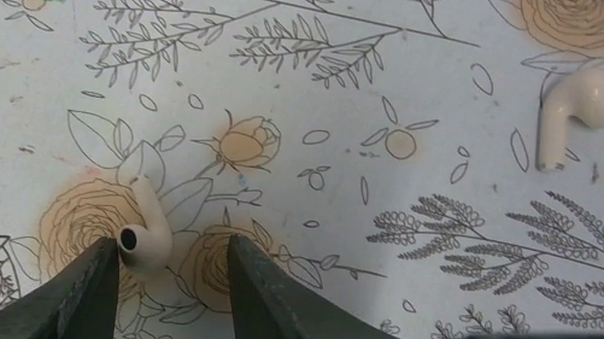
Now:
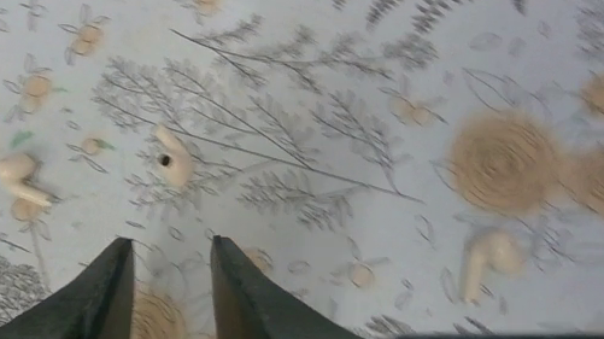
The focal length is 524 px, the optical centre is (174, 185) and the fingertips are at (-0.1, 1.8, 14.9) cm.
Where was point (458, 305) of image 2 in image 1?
[535, 176]
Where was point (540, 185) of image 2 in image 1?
out of view
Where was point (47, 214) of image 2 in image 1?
out of view
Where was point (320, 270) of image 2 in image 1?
[345, 141]
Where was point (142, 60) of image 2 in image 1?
out of view
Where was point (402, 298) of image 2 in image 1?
[458, 171]
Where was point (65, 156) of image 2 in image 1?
[0, 14]
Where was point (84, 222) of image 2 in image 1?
[26, 96]
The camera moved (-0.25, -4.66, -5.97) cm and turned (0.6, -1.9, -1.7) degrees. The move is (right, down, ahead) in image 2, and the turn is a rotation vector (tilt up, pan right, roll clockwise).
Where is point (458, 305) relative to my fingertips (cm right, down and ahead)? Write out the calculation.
Match in image 1: (535, 176)
Lens distortion: small
Without the rotation = (535, 176) rotated by (-0.6, 1.9, 1.7) degrees = (561, 193)
Parallax in y = 193 - 305 = -112 px
Pixels from centre = 193 - 185 = 8 px
Depth = (focal length · move down - pixels from centre · move ahead) / parallax = (524 · (-4.66) - 8 · (-5.97)) / (-112) = (-2441.84 - (-47.76)) / (-112) = -2394.08 / (-112) = 21.4 cm
Right of the camera ≈ 11.8 cm
Down from the camera ≈ 4.9 cm
From the fingertips = (right, down, depth) - fingertips = (11.8, 4.9, 21.4) - (-0.1, 1.8, 14.9) = (11.9, 3.1, 6.5) cm
Between the fingers? no
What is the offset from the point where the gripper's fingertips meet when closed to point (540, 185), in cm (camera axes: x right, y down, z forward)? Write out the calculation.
Match in image 1: out of view, so can't triangulate
Depth ≈ 21.7 cm
Right of the camera ≈ 15.4 cm
Down from the camera ≈ 0.0 cm
From the fingertips = (right, down, depth) - fingertips = (15.4, 0.0, 21.7) - (-0.1, 1.8, 14.9) = (15.5, -1.8, 6.8) cm
Between the fingers? no
